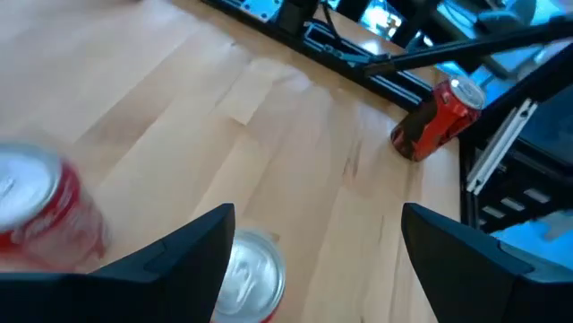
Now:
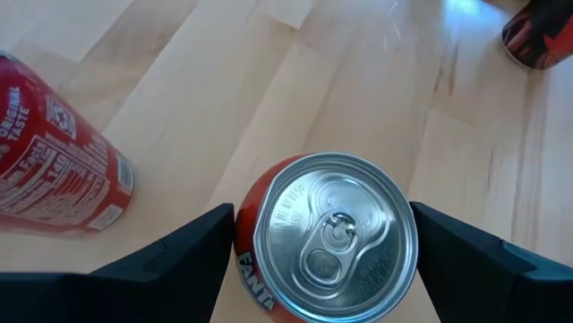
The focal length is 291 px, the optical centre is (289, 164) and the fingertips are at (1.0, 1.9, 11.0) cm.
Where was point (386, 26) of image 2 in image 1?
[311, 125]
